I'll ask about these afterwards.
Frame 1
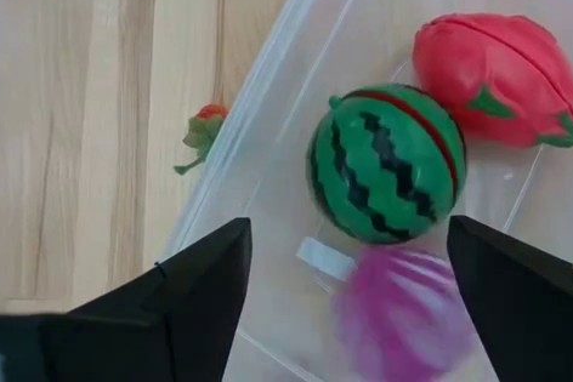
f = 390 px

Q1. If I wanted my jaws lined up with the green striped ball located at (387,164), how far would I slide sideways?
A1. right by 1.5 centimetres

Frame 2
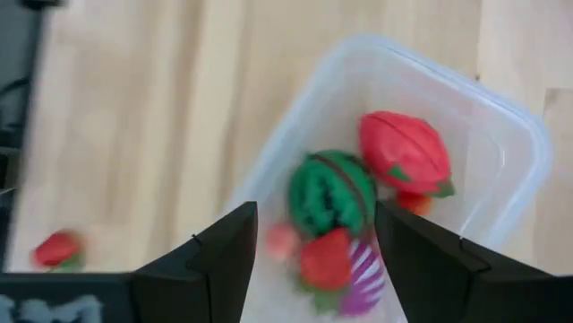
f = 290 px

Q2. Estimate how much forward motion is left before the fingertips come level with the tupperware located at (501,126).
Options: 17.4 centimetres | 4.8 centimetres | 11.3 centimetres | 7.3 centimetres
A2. 11.3 centimetres

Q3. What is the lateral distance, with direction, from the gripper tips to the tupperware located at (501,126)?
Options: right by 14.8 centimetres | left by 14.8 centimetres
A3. right by 14.8 centimetres

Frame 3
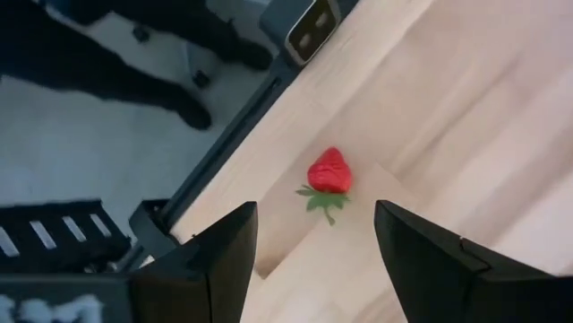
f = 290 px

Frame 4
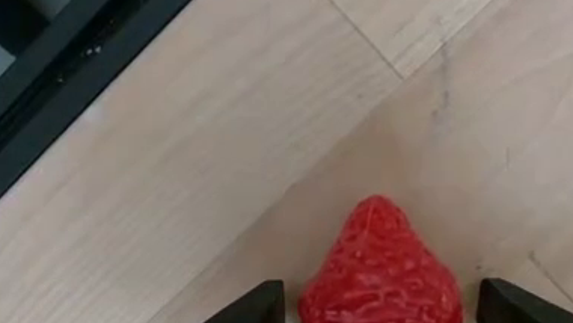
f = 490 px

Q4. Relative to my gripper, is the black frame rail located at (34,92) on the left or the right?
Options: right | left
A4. left

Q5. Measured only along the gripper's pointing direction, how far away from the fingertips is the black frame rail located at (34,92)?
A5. 1.6 centimetres

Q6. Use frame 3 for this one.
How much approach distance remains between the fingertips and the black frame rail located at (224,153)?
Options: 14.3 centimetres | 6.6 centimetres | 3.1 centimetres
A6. 14.3 centimetres

